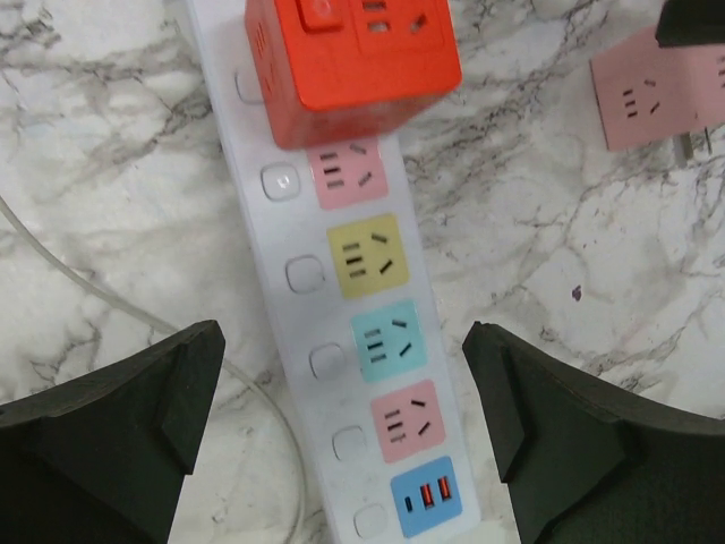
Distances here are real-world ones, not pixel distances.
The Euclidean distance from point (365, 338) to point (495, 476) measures 13.9 cm.
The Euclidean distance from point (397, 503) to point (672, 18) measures 22.9 cm.
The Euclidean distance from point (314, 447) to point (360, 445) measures 2.3 cm.
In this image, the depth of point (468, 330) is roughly 26.0 cm.
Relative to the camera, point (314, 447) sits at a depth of 20.5 cm.
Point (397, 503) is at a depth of 22.0 cm.
